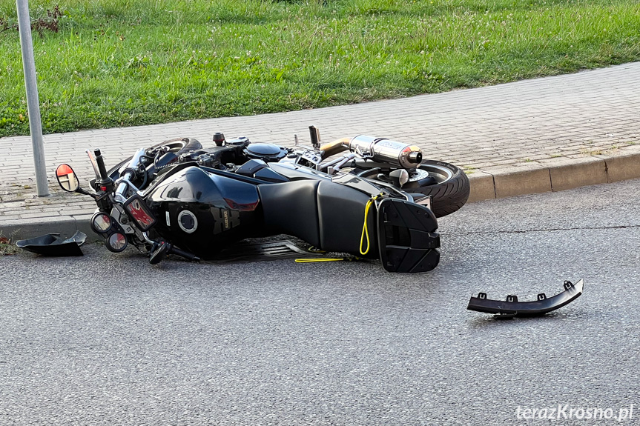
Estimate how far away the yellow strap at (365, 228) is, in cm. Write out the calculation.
Edges: (375, 195), (360, 255)
Real size ≈ 38.7 cm
Size in the image = √((375 − 360)² + (255 − 195)²) = 62 px
Focal length ≈ 1590 px
Distance from the camera = focal length × real size ÷ size in the image = 1590 × 38.7 ÷ 62 = 992.5 cm
